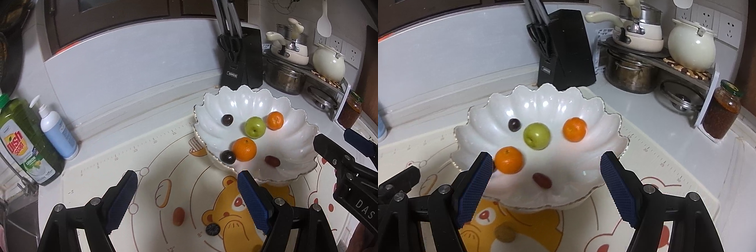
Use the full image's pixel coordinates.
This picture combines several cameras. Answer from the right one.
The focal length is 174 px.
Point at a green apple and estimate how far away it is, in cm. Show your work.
Position in the image: (537, 135)
Edge pixels: (537, 122), (537, 150)
Span in pixels = 150 - 122 = 28 px
True span ≈ 4.9 cm
Distance = focal length × true span / span in pixels = 174 × 4.9 / 28 = 30.4 cm
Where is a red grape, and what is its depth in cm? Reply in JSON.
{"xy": [542, 180], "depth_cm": 24.2}
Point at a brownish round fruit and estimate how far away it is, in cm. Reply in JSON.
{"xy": [514, 124], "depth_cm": 34.5}
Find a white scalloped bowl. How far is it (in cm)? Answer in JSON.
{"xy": [493, 107], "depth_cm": 35.5}
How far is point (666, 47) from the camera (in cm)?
45.3
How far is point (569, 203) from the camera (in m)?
0.16
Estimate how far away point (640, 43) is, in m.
0.42
